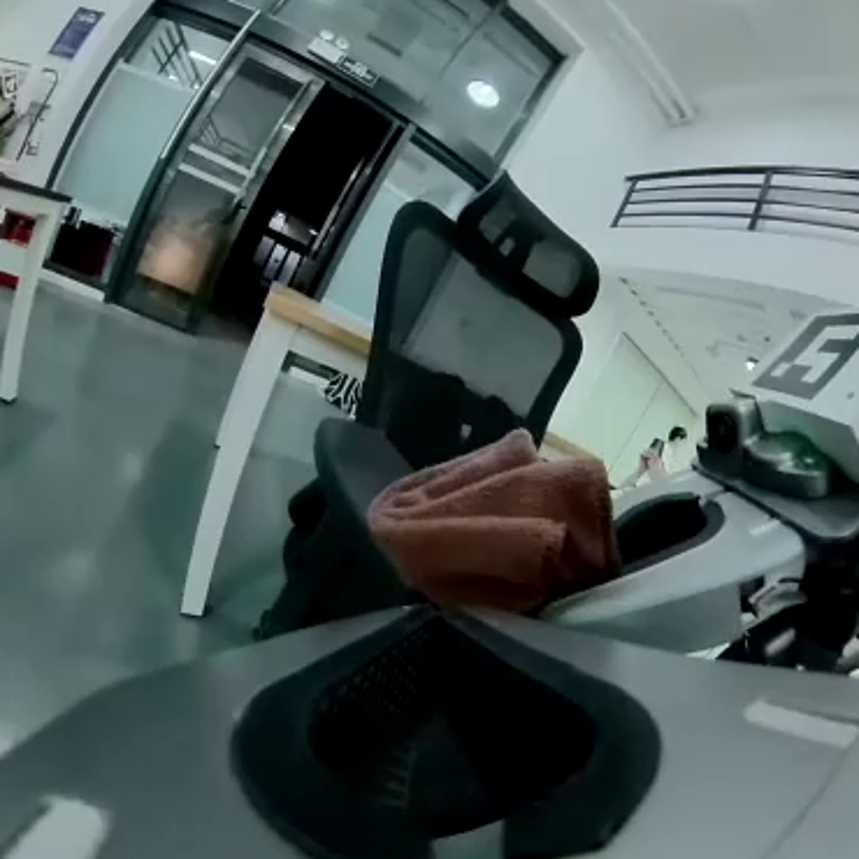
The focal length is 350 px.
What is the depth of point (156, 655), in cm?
54.2
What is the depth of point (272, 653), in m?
0.069
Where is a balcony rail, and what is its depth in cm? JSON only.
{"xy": [681, 198], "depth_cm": 257.4}
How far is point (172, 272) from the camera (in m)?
2.289
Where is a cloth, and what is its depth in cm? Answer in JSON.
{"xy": [495, 528], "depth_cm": 11.0}
